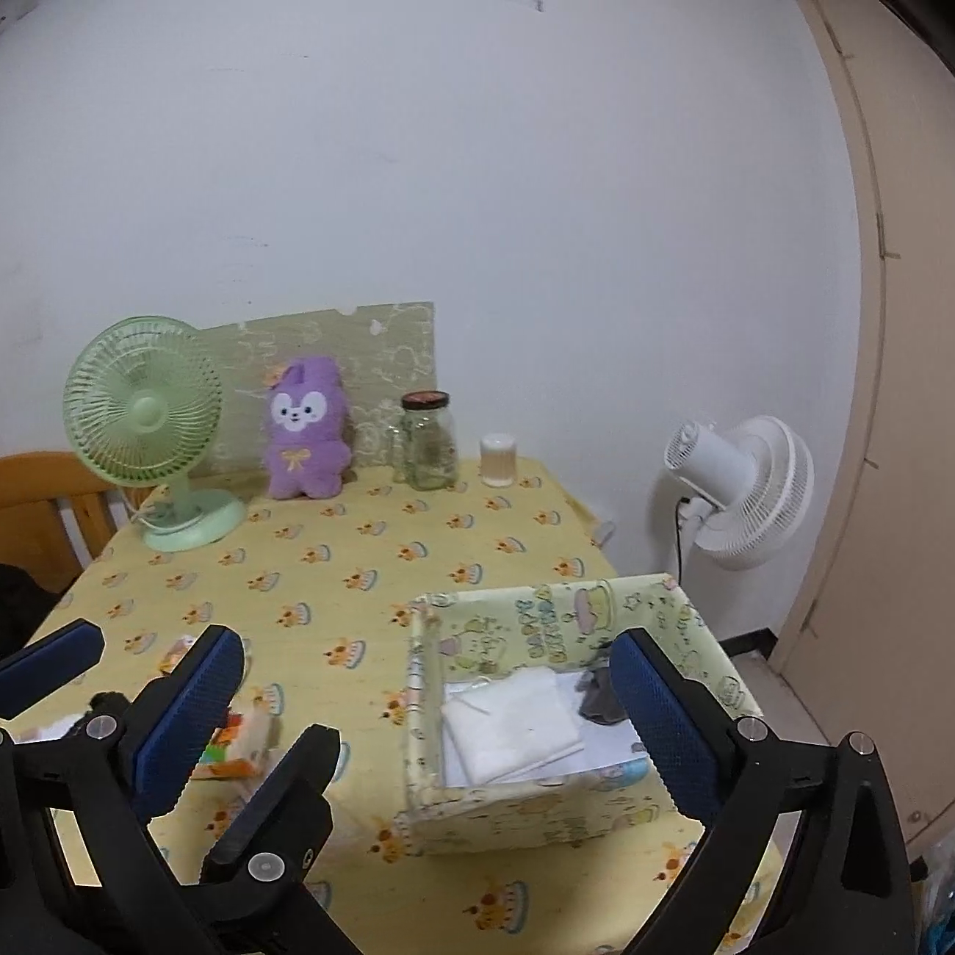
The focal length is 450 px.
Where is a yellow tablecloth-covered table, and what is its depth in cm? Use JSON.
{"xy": [355, 557], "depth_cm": 54.1}
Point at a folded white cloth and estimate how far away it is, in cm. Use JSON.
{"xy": [510, 723], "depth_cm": 27.6}
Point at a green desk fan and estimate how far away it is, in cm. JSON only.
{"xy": [146, 408], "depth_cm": 44.8}
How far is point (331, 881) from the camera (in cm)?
20.2
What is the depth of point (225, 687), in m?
0.094
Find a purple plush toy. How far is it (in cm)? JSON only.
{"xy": [305, 430], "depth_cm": 66.3}
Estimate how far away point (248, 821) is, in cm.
6.7
